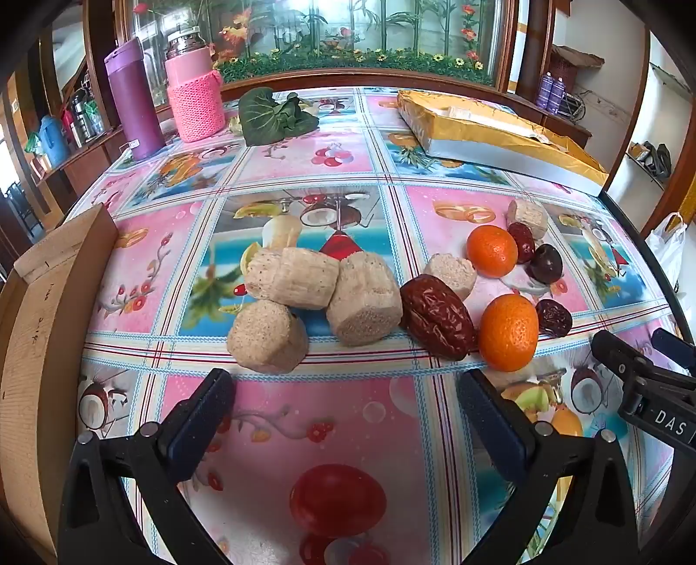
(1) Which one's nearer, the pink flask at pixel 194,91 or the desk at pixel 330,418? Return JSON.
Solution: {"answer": "desk"}
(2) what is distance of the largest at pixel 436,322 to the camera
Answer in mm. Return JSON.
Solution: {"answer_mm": 109}
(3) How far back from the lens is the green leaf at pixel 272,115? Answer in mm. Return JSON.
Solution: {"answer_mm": 260}
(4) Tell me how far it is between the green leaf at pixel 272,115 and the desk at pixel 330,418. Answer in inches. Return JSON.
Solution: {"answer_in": 12.5}
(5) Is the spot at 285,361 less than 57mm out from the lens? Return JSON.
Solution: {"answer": false}
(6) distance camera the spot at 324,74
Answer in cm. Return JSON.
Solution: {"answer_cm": 84.5}
